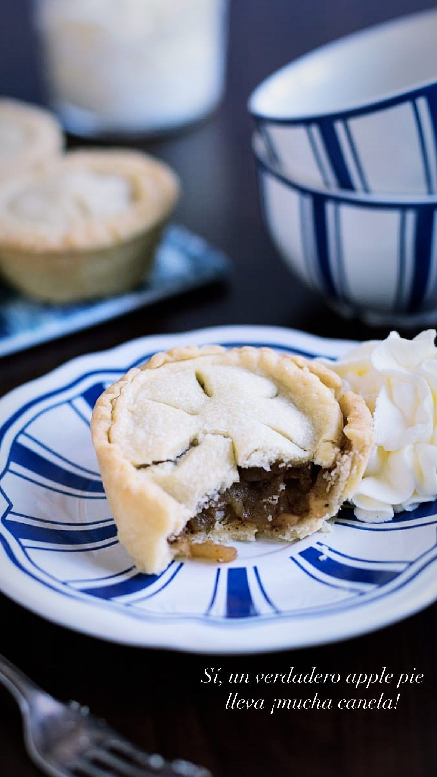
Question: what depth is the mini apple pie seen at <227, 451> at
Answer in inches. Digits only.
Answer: 16.2

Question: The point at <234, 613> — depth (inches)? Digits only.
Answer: 14.8

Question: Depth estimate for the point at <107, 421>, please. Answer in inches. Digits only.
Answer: 16.6

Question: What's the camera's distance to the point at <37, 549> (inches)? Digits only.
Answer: 15.6

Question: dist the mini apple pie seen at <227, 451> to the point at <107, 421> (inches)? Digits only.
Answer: 1.6

